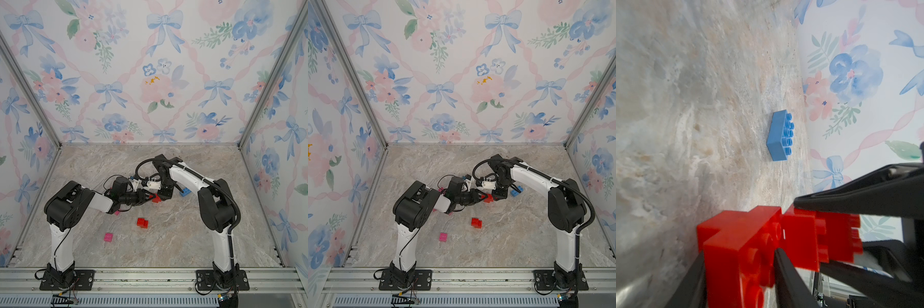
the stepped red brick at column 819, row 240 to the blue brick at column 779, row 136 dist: 127 millimetres
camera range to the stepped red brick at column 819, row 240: 116 millimetres
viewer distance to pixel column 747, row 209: 158 millimetres
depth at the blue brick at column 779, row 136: 219 millimetres
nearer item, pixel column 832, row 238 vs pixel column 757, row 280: pixel column 757, row 280
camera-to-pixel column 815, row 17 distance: 542 millimetres
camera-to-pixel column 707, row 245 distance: 73 millimetres
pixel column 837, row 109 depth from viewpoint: 578 millimetres
